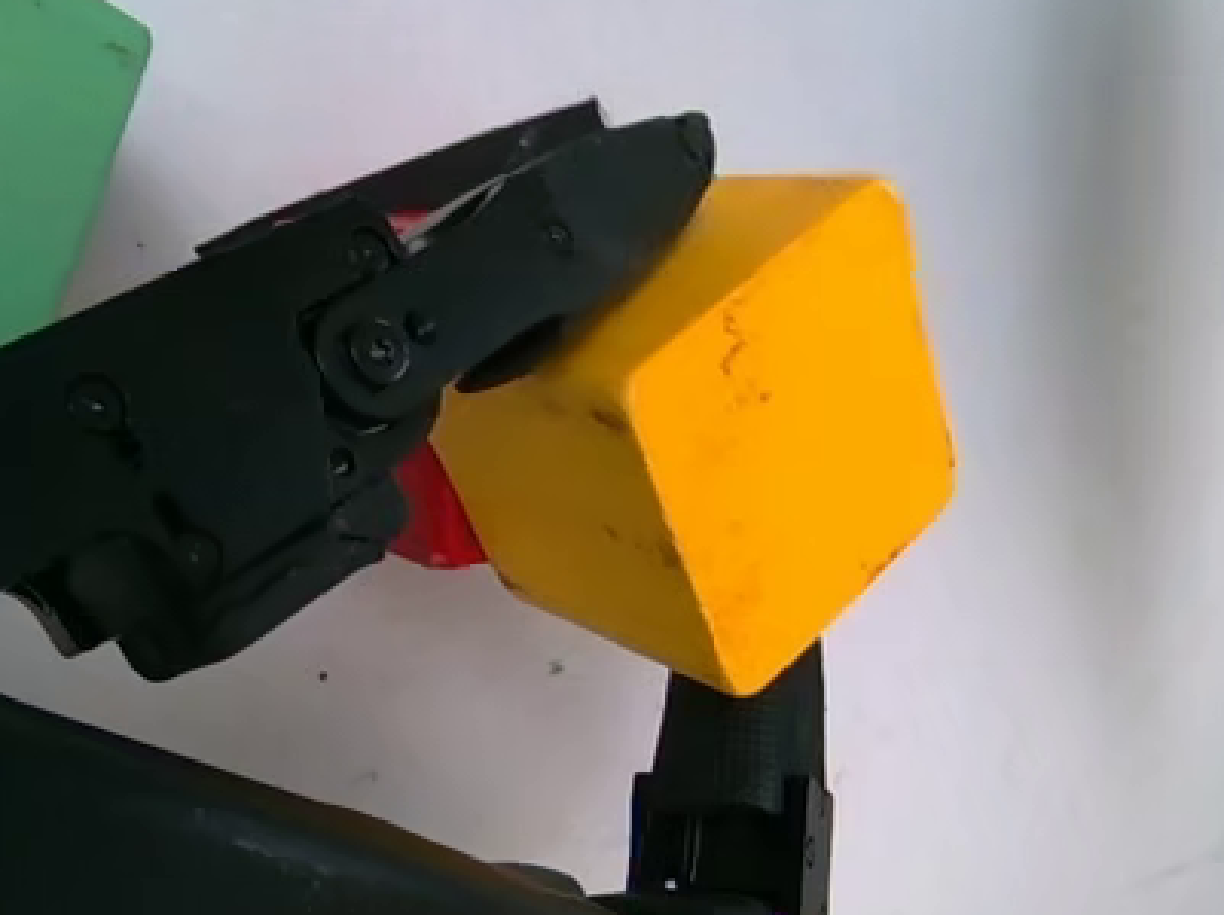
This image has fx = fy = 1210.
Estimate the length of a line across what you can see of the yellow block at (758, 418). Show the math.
True size ≈ 6.2 cm
Endpoints: (534, 600), (914, 294)
Size in the image = √((914 - 534)² + (600 - 294)²) = 488 px
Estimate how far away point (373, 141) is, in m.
0.199
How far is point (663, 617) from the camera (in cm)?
13.6
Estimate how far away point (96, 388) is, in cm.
7.8
